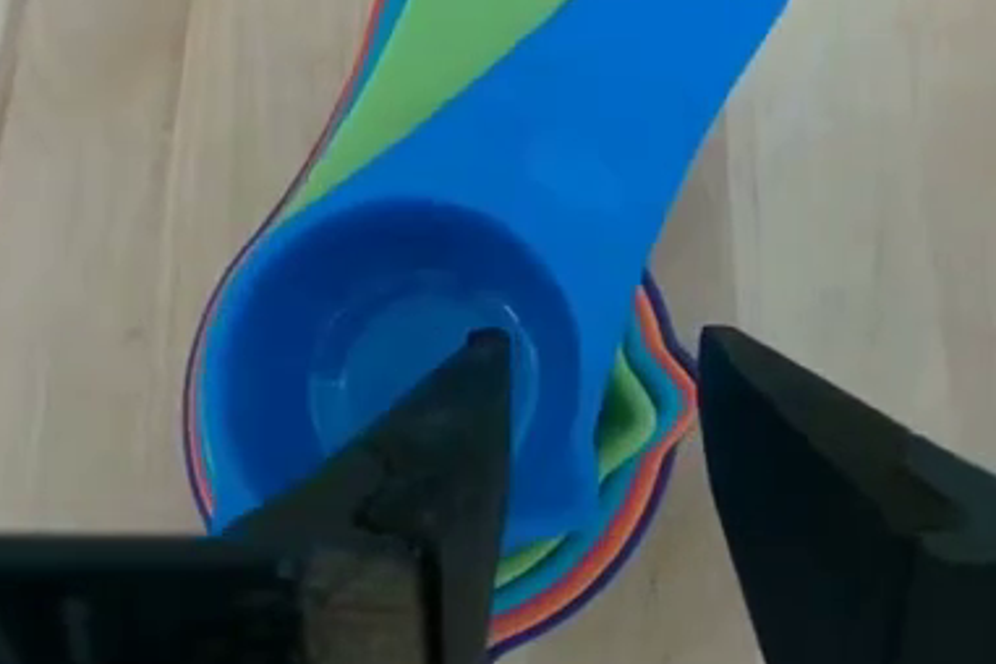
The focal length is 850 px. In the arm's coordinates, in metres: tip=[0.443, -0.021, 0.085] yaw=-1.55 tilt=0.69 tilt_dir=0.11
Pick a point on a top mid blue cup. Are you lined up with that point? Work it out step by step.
Top mid blue cup: pixel (466, 301)
Where the gripper would land if lowered straight down: (600, 374)
Gap right in the picture ≈ -0.021 m
Gap up in the picture ≈ 0.011 m
Picture right, in the arm's axes = (cos(yaw), sin(yaw)) = (cos(-1.55), sin(-1.55)) = (0.021, -1.000)
Picture up, in the arm's axes = (-sin(yaw), cos(yaw)) = (1.000, 0.021)
Move = gap right × picture right + gap up × picture up = -0.021 × (0.021, -1.000) + 0.011 × (1.000, 0.021) = (0.011, 0.021) m
Goal = tip + move = (0.443, -0.021) + (0.011, 0.021) = (0.454, 0.000) m
Length of the move = √(0.011² + 0.021²) = 0.024 m
Lined up (within 0.02 m)? 0.024 ≥ 0.02, so no
